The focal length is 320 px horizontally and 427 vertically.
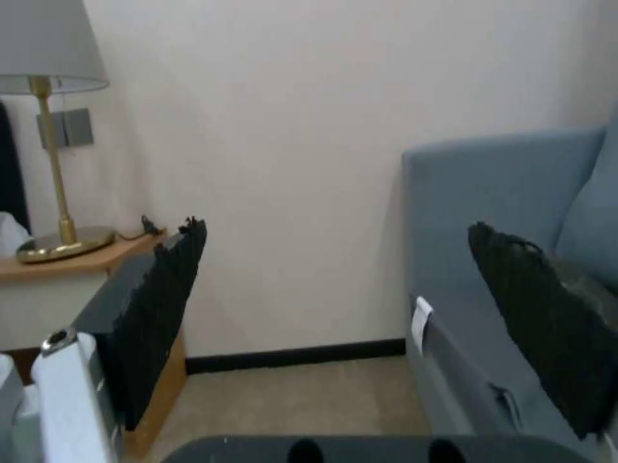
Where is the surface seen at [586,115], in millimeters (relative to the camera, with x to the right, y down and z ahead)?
(903, -286, 1036)

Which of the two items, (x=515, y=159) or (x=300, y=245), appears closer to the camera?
(x=515, y=159)

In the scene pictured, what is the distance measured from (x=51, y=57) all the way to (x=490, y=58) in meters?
1.24

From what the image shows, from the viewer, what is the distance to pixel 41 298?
2.648 ft

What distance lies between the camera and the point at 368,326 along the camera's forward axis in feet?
3.82

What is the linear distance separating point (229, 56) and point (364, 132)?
48.4cm

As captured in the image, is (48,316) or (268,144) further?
(268,144)

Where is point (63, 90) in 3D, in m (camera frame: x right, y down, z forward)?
(-0.724, -0.311, 0.921)

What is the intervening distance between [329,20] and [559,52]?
738 millimetres

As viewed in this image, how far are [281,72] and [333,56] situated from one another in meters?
0.17

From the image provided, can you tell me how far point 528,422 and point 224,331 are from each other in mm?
969

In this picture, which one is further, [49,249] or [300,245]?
[300,245]

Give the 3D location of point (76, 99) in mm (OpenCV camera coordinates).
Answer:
(-794, -337, 1067)

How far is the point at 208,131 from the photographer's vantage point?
107.3 cm

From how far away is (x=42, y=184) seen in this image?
3.612ft

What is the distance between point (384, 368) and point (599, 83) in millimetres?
990

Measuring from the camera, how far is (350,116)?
105.5cm

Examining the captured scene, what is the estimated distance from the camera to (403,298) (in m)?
1.14

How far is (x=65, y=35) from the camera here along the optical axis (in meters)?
0.80

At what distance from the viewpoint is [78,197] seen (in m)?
1.11

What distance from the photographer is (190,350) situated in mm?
1184
